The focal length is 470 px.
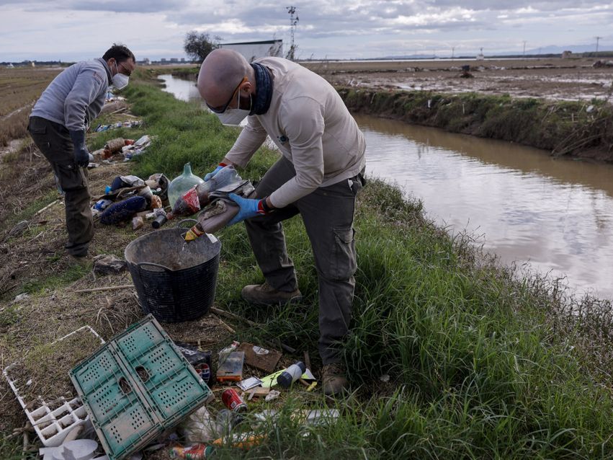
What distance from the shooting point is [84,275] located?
12.8 feet

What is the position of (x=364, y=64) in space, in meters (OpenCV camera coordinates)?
(8.30, -23.87, 68.47)

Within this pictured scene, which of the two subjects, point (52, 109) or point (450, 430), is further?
point (52, 109)

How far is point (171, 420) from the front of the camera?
7.03ft

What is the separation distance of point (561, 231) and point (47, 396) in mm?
5976

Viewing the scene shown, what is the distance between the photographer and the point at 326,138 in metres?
2.47

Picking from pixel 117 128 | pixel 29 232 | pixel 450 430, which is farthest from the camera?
pixel 117 128

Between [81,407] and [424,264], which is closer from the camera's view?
[81,407]

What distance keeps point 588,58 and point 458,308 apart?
238 ft

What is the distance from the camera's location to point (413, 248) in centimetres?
409

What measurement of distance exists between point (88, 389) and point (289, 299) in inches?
54.3

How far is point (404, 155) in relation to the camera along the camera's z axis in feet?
36.0

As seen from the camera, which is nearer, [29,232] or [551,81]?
[29,232]

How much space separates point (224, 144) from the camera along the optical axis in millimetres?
7342

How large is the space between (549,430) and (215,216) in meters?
1.92

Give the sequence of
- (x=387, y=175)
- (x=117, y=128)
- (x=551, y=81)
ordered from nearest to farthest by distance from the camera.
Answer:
(x=387, y=175) < (x=117, y=128) < (x=551, y=81)

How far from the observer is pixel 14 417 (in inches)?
95.5

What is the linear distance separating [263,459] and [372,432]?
49 centimetres

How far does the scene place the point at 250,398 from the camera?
254cm

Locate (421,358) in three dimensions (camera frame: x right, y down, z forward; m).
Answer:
(0.61, 0.69, 2.53)

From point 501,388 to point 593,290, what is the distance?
2863 millimetres

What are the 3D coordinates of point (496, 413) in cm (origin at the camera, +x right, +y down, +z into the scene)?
(90, 87, 227)

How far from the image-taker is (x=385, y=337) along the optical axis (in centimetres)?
279
